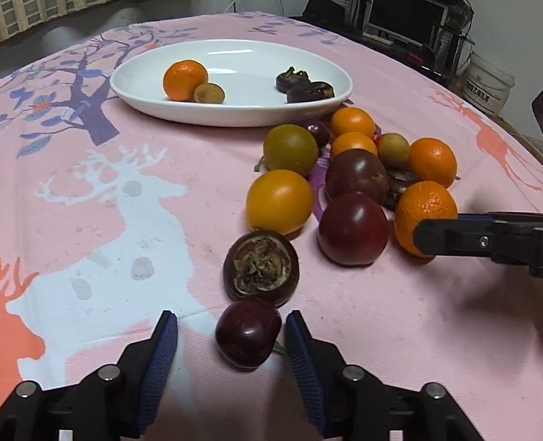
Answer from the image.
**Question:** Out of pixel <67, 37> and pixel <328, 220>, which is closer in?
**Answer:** Pixel <328, 220>

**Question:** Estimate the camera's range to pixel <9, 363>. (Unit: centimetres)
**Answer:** 8.4 cm

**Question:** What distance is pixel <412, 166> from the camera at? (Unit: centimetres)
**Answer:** 20.0 cm

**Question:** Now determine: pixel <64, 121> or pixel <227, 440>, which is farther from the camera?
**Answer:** Pixel <64, 121>

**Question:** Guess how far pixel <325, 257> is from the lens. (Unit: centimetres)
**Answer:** 15.8 cm

